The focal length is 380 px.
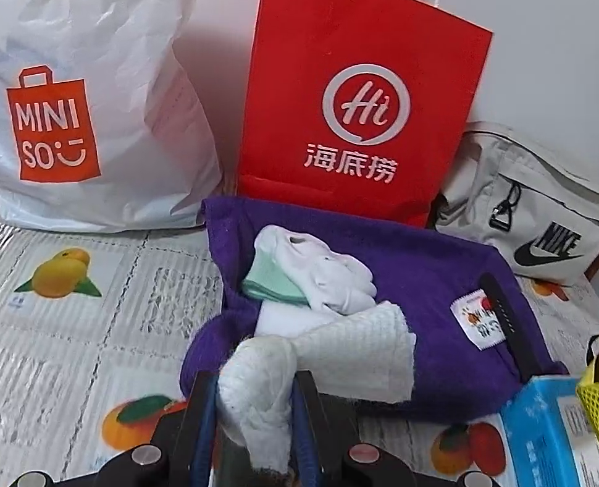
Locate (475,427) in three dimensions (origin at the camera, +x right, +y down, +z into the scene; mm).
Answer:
(160, 154, 279)

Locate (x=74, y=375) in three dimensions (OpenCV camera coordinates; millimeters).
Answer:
(-166, 95, 233)

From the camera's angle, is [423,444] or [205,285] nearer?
[423,444]

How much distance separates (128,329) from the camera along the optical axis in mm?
278

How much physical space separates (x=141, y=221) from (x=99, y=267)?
5.9cm

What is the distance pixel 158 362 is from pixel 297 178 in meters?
0.236

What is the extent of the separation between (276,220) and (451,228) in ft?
0.794

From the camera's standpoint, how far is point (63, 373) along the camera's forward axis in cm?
23.1

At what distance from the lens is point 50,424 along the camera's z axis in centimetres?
19.8

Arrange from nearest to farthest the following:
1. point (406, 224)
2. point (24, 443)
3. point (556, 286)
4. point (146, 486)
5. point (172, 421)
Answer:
1. point (146, 486)
2. point (172, 421)
3. point (24, 443)
4. point (406, 224)
5. point (556, 286)

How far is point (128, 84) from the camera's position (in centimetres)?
24.2

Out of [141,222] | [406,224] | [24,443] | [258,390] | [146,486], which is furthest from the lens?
[406,224]

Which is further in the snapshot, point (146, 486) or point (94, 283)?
point (94, 283)

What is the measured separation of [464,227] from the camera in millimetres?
457

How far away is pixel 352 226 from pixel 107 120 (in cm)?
26.6

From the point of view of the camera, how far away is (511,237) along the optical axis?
0.440 meters

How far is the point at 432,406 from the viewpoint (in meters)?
0.263

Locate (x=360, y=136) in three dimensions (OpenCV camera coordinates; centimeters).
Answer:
(6.3, -10.8, 37.2)

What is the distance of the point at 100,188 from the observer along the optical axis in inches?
11.61

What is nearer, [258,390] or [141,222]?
[258,390]

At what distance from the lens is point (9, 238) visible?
1.046ft

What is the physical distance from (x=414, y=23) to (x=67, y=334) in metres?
0.409

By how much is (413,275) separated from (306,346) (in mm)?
307
